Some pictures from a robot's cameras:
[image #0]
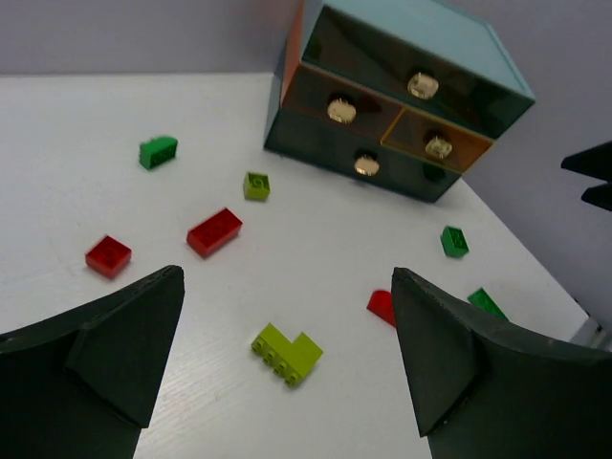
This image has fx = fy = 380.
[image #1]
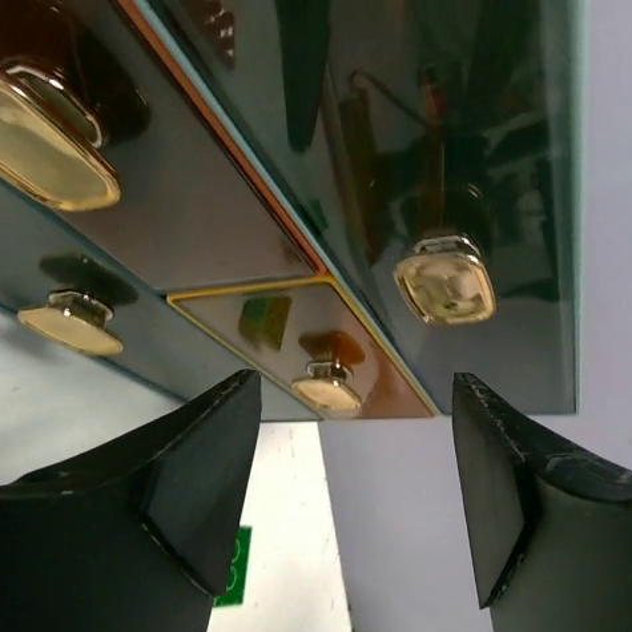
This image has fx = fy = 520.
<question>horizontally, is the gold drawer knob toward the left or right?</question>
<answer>left</answer>
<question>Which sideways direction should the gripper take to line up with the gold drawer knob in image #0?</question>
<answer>right</answer>
